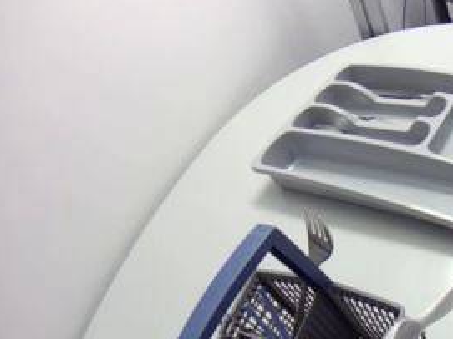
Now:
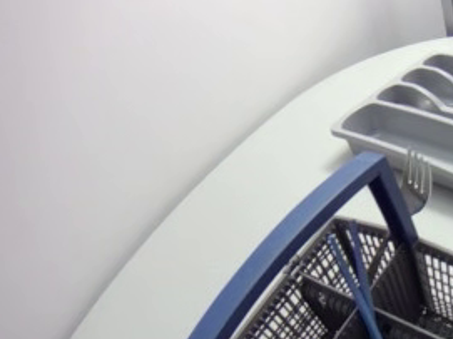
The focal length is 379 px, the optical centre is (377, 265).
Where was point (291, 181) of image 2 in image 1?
[224, 221]
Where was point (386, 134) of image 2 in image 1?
[306, 159]
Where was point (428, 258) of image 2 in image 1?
[345, 298]
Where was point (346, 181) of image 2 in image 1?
[247, 256]
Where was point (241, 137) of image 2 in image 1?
[173, 180]
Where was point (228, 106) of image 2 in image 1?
[155, 152]
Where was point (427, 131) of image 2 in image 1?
[343, 151]
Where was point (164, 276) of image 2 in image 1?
[124, 333]
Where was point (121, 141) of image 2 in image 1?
[59, 209]
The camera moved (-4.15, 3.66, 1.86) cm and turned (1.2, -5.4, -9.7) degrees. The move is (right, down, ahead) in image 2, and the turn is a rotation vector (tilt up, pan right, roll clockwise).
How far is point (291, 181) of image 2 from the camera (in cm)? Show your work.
Same point in image 1: (224, 221)
Lens distortion: too large to triangulate
Depth ≈ 57.0 cm
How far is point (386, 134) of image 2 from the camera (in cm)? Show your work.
Same point in image 1: (306, 159)
Lens distortion: too large to triangulate
Depth ≈ 57.5 cm
